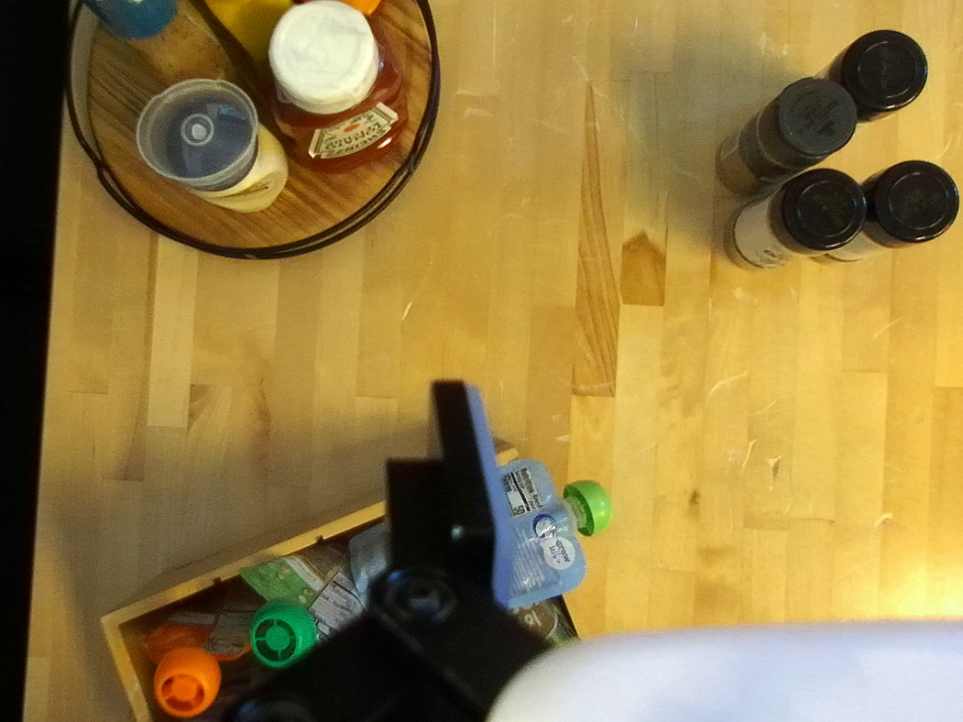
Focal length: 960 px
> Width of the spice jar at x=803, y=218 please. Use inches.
1.6
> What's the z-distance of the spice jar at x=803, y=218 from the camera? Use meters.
0.517
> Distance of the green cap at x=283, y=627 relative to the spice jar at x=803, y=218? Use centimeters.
34.9
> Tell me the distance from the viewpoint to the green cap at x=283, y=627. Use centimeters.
48.3
